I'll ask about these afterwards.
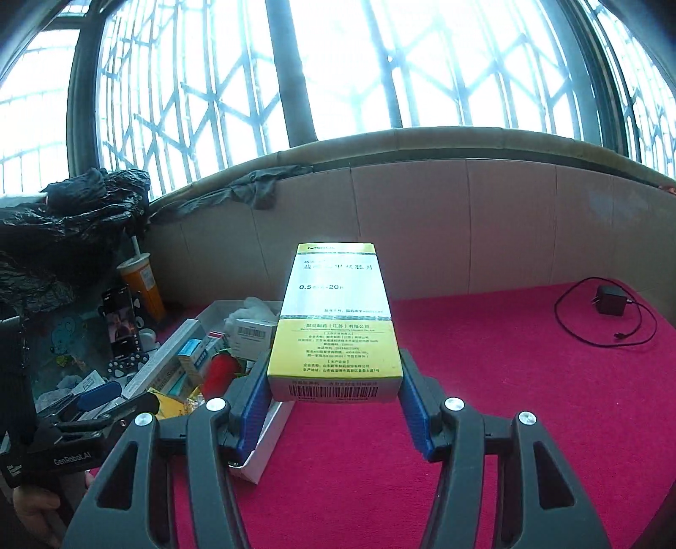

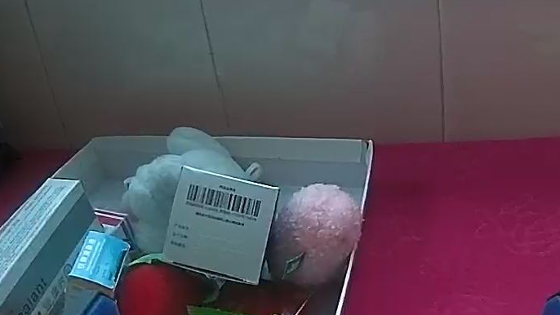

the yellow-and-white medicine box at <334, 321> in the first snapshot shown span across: 5 cm
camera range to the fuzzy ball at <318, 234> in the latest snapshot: 25 cm
